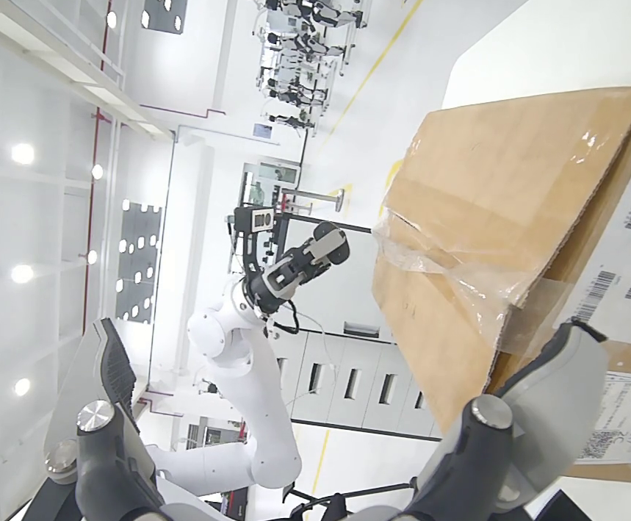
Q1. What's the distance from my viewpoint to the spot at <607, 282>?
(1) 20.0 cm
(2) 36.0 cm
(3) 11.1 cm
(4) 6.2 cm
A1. 1

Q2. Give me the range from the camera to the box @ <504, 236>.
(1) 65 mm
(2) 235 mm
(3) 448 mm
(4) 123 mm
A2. 2

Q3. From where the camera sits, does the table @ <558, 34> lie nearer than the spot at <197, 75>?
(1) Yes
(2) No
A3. 1

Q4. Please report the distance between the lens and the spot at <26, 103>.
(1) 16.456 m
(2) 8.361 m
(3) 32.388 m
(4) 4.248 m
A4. 4

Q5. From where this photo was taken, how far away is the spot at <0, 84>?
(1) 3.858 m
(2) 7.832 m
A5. 1

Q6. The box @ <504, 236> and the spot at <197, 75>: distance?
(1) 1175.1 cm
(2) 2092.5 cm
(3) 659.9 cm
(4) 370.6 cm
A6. 3

